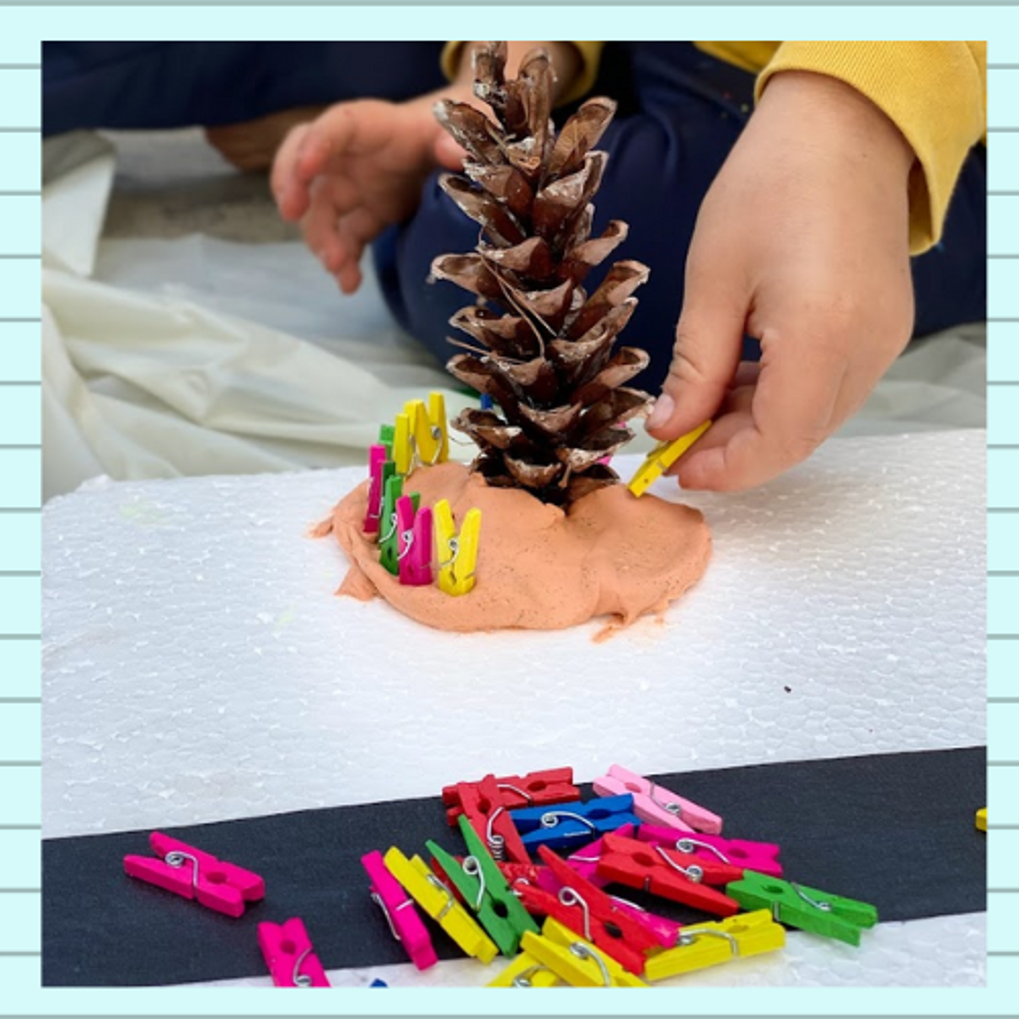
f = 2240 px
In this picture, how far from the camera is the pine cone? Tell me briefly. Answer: It's 608 mm away.
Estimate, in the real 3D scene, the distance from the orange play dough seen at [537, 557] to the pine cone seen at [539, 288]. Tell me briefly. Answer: I get 73 mm.
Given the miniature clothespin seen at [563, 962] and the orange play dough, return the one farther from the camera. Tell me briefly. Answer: The orange play dough is deeper.
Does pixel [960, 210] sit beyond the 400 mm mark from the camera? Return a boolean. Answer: true
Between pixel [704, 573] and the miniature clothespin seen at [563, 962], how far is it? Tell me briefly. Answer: Around 167 mm.
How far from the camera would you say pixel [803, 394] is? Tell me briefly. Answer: Its depth is about 617 mm.
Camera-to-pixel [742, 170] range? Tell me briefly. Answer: Depth: 637 mm.
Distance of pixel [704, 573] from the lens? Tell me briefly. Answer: It's about 631 mm away.
